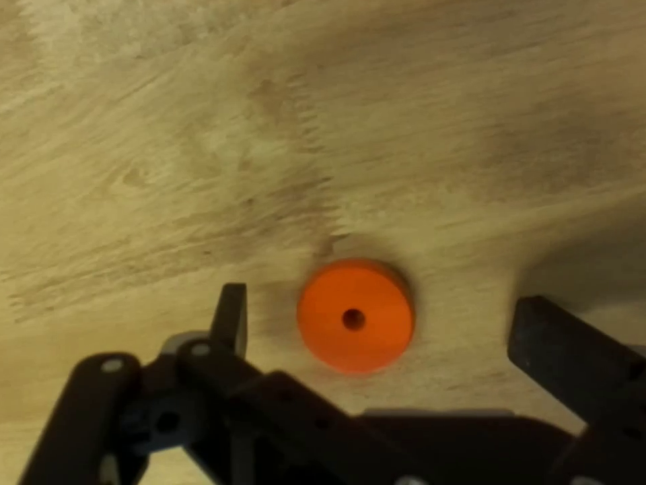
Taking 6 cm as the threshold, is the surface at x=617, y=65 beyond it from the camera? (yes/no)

Yes.

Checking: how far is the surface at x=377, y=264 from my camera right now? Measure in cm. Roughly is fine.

Somewhere near 16 cm.

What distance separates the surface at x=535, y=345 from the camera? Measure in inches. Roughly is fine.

Roughly 6 in.

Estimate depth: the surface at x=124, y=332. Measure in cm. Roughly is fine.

Roughly 18 cm from the viewpoint.

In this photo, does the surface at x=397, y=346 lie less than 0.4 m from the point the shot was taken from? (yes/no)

Yes.

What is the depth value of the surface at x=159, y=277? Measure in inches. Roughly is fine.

Somewhere near 7 in.

